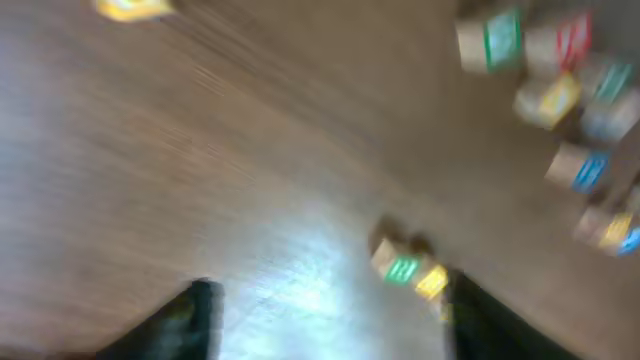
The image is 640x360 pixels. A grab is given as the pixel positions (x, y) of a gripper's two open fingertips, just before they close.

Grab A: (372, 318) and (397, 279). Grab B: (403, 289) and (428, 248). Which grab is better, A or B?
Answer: B

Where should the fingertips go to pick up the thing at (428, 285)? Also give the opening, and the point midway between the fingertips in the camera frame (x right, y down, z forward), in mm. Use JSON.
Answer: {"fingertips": [[400, 288], [427, 247]], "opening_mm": 56, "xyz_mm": [102, 95, 352]}

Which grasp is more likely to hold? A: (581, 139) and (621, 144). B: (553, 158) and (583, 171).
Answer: B

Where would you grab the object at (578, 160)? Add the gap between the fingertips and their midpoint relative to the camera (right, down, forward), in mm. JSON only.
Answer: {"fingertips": [[553, 184], [576, 143]], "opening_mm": 49, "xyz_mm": [266, -18, 350]}

